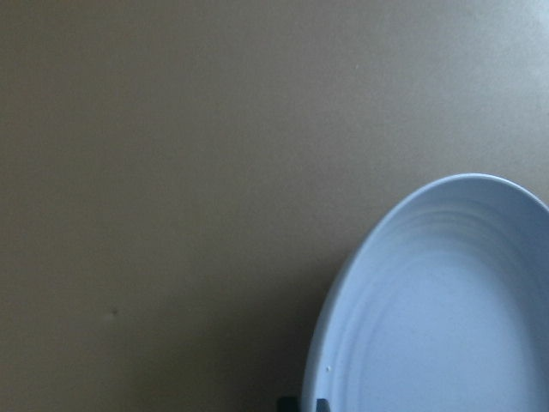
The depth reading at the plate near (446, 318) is twenty-one centimetres.
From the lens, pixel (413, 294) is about twenty centimetres away.
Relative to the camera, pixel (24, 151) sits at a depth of sixteen centimetres.
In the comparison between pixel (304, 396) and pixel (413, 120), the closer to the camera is pixel (304, 396).
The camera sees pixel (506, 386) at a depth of twenty-two centimetres.
